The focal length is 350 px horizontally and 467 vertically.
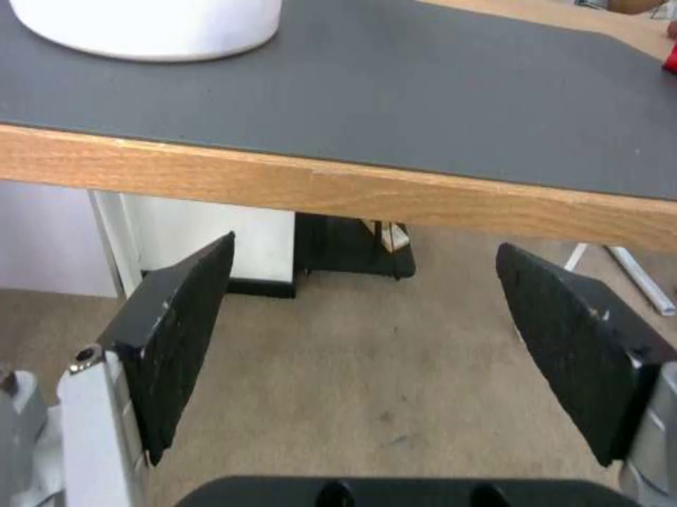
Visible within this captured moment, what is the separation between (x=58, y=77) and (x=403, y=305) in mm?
1078

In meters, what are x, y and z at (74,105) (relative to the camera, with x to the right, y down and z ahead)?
(-0.136, -0.059, 0.178)

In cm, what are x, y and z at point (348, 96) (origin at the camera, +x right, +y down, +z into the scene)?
(0.8, -8.1, 23.2)

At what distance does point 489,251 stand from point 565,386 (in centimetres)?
145.5

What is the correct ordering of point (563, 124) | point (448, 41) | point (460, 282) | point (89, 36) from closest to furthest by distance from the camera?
point (89, 36), point (563, 124), point (448, 41), point (460, 282)

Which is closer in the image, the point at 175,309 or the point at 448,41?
the point at 175,309

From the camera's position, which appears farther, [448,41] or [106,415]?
[448,41]

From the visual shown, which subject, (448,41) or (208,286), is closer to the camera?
(208,286)

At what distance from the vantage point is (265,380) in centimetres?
95.0

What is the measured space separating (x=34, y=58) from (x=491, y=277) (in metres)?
1.382

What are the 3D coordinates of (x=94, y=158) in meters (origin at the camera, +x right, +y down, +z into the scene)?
(-0.118, -0.036, 0.168)

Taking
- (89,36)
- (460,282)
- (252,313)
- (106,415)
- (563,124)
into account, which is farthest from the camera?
(460,282)

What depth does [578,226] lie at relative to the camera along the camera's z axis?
0.647 feet

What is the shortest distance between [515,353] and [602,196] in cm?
104.9

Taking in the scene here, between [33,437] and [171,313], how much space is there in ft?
0.107

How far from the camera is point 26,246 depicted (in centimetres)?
97.5

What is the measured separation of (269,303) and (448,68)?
910 millimetres

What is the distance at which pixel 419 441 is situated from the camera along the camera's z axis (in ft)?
2.914

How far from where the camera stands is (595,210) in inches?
7.55

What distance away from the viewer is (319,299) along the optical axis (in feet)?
3.767

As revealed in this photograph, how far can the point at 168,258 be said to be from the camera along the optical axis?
107.3cm

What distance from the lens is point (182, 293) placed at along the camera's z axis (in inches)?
3.69

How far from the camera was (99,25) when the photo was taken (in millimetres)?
198
